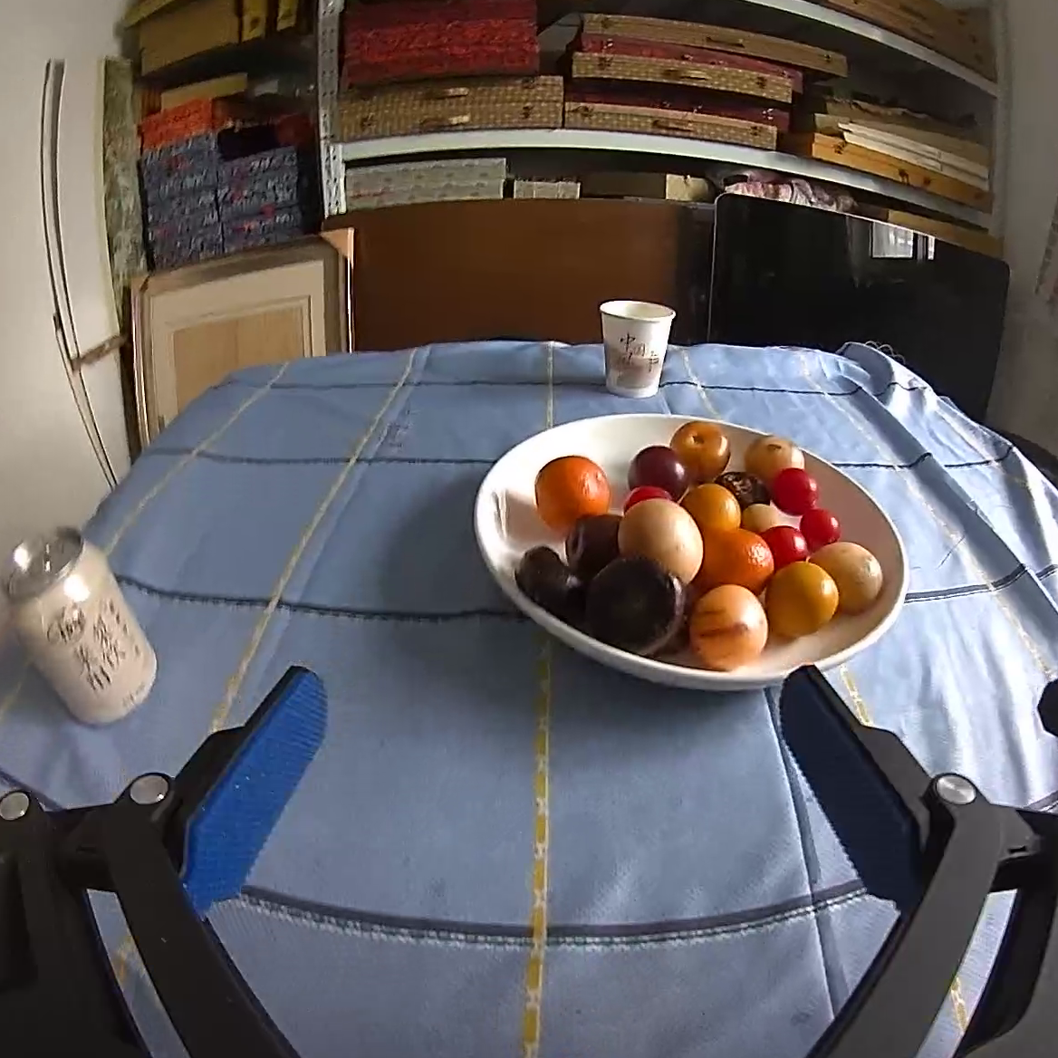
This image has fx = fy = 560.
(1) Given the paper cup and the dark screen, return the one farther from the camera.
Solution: The farther one is the dark screen.
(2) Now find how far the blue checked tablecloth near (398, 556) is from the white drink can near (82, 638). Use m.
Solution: 0.192 m
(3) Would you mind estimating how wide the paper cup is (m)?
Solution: Looks like 0.060 m.
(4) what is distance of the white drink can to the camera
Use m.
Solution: Maybe 0.184 m.
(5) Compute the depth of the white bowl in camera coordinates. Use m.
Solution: Approximately 0.323 m.
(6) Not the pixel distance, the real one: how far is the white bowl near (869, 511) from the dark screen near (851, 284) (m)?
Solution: They're about 1.153 m apart.
